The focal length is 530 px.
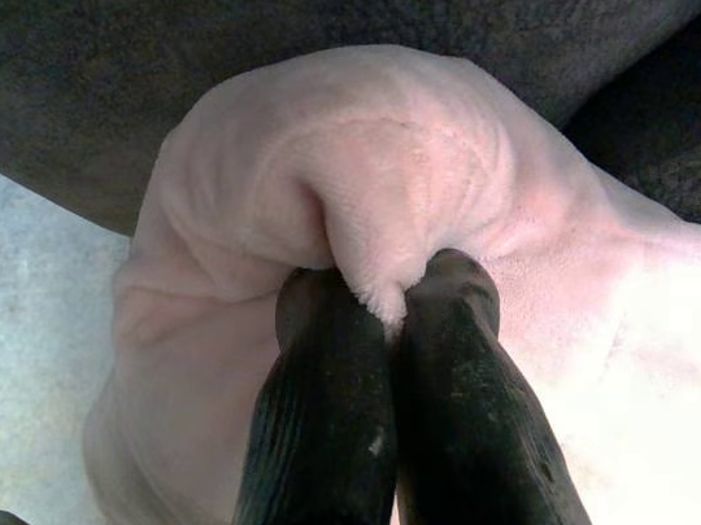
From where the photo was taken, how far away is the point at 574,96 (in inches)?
5.19

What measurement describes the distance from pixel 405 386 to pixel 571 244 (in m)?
0.068

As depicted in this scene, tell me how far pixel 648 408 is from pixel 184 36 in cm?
13.0

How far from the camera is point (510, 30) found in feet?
0.332

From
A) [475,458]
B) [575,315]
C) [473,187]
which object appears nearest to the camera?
[475,458]

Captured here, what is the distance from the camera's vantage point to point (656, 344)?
0.396 feet

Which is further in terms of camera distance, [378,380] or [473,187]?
[473,187]

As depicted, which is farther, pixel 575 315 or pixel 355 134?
pixel 575 315

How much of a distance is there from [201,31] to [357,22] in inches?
1.33

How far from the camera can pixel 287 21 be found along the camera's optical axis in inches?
3.85

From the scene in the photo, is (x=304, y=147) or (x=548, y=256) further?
(x=548, y=256)

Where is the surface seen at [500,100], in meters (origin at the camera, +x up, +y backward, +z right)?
(0.032, -0.101, 0.029)

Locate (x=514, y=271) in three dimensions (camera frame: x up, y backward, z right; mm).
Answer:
(-2, -110, 34)

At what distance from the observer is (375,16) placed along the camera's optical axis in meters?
0.093

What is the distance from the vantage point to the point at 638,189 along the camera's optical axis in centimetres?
13.0

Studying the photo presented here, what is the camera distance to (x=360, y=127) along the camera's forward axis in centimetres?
6.7

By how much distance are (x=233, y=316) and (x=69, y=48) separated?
74 millimetres

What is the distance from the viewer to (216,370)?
108mm

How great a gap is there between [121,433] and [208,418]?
33 mm

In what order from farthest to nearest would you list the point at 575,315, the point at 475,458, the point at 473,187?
the point at 575,315 → the point at 473,187 → the point at 475,458

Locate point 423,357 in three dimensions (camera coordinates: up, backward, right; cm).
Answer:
(-1.1, -6.4, 0.9)

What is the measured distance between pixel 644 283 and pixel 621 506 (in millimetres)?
49

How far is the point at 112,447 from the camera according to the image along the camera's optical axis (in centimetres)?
13.2
